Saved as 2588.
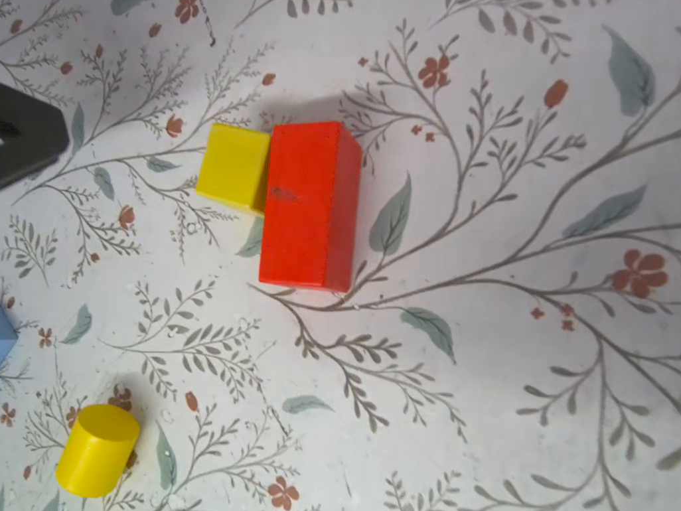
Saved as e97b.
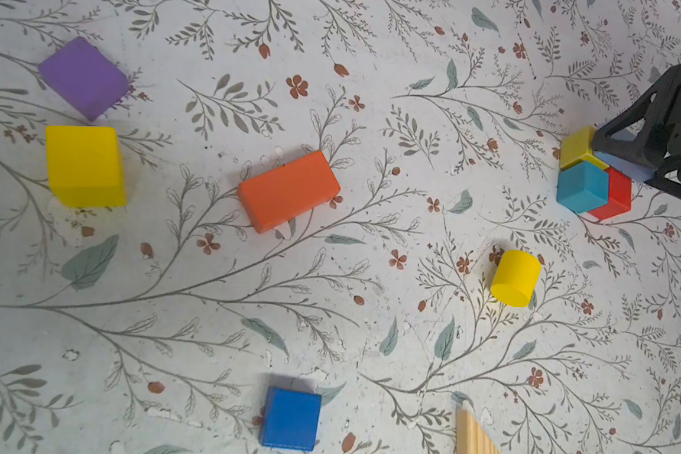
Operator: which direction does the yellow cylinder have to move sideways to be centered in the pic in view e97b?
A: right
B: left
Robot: B: left
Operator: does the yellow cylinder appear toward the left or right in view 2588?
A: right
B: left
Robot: B: left
